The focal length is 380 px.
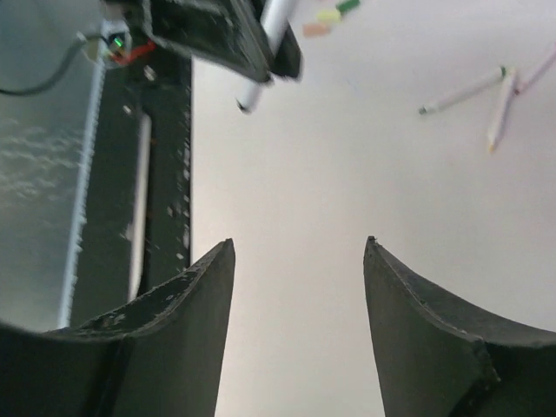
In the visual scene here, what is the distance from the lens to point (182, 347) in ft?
0.276

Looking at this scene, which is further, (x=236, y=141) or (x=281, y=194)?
(x=236, y=141)

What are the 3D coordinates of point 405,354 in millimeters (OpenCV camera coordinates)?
(31, 35, 89)

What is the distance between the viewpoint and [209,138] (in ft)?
1.441

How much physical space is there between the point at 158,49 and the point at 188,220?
252mm

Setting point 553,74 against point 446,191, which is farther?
point 553,74

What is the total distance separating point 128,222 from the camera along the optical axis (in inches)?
16.02

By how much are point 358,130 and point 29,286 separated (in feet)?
1.250

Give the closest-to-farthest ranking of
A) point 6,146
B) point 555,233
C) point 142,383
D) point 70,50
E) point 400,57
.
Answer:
1. point 142,383
2. point 555,233
3. point 400,57
4. point 6,146
5. point 70,50

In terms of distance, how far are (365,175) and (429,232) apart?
87mm

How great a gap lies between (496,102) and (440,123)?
67mm

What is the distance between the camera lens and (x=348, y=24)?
18.78 inches

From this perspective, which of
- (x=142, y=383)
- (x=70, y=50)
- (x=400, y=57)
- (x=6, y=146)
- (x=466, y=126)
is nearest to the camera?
(x=142, y=383)

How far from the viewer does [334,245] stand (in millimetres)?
363

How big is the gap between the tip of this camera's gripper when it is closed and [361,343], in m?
0.211

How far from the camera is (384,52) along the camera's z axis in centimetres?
44.9

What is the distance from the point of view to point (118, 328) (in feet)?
0.232

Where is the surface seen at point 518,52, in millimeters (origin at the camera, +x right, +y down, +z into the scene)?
(282, -183, 417)

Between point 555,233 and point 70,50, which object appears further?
point 70,50

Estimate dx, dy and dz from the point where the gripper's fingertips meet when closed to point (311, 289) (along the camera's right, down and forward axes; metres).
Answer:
(0.023, 0.059, 0.200)

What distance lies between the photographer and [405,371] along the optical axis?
8.9 centimetres

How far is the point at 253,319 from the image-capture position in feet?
1.141

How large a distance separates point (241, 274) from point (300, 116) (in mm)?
191

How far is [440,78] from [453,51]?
1.81 inches

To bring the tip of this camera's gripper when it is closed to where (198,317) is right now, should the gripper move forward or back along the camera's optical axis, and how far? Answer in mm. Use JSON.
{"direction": "back", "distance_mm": 52}

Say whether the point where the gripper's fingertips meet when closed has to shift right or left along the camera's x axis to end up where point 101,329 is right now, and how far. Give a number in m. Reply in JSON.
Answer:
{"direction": "left", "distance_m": 0.041}

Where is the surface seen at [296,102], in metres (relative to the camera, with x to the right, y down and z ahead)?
(0.023, -0.124, 0.439)
